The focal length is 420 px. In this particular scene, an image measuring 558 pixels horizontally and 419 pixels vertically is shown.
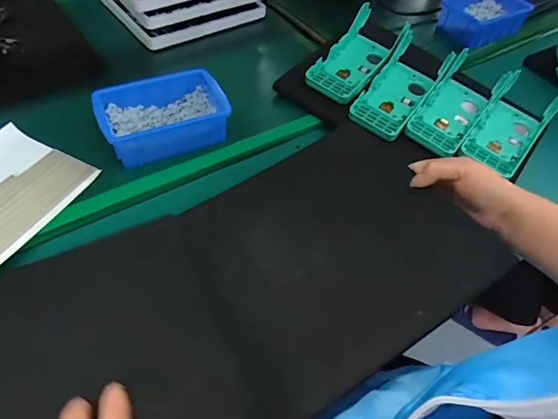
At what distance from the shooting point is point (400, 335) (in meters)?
0.356

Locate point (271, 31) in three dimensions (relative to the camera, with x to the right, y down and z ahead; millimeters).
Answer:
(-13, -312, 735)

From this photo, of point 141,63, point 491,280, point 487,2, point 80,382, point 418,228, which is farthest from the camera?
point 487,2

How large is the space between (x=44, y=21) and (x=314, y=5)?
0.452 meters

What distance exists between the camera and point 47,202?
468mm

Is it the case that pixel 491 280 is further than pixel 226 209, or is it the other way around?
pixel 226 209

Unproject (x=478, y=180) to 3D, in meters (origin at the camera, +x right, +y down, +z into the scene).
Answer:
(0.197, -0.028, 0.416)

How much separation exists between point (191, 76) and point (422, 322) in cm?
39.9

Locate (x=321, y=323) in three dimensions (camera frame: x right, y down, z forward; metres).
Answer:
(0.036, 0.098, 0.360)

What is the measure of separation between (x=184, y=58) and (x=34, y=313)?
0.471 metres

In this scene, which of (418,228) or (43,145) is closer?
(418,228)

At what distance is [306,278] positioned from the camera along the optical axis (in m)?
0.384

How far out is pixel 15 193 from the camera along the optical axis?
1.535 feet

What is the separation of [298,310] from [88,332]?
6.84 inches

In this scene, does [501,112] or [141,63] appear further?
[141,63]

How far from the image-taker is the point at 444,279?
1.283ft

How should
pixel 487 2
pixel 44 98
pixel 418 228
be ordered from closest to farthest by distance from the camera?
pixel 418 228
pixel 44 98
pixel 487 2

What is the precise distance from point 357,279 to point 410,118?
0.909 ft

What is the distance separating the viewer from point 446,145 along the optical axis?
56.1cm

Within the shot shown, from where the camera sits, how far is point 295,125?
22.80 inches

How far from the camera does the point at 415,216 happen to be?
439mm

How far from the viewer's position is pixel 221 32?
0.709 meters

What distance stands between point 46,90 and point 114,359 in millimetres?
415
